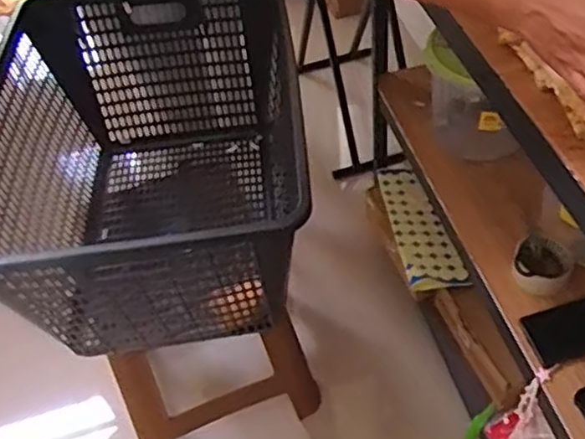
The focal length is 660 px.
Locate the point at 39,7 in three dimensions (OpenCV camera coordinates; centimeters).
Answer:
(-42.2, -35.5, 110.5)

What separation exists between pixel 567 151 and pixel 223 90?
0.764 m

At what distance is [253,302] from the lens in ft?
3.006

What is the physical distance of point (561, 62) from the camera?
1.846 feet

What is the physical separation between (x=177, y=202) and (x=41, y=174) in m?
0.257

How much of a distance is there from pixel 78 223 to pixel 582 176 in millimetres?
846

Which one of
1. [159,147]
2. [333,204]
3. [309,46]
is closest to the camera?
[159,147]

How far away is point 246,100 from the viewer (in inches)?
51.14

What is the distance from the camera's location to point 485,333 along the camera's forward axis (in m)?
1.280

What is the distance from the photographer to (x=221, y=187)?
1261mm

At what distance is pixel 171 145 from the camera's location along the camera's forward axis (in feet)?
4.382

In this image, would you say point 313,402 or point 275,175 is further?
point 313,402

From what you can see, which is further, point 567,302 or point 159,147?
point 159,147

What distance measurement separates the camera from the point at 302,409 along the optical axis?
1427 millimetres

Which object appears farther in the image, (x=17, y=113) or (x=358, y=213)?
(x=358, y=213)

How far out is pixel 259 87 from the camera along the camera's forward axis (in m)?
1.272

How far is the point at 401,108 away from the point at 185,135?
451 mm

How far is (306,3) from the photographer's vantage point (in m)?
1.945

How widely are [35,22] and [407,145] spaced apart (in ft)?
2.344

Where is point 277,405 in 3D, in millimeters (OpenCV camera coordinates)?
(-27, 376, 1389)

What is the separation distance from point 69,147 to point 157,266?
1.618 feet

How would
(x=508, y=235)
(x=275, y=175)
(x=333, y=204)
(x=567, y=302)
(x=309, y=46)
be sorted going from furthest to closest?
(x=333, y=204)
(x=309, y=46)
(x=275, y=175)
(x=508, y=235)
(x=567, y=302)

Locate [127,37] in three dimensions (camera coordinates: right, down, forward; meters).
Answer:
(-0.298, -0.332, 1.193)
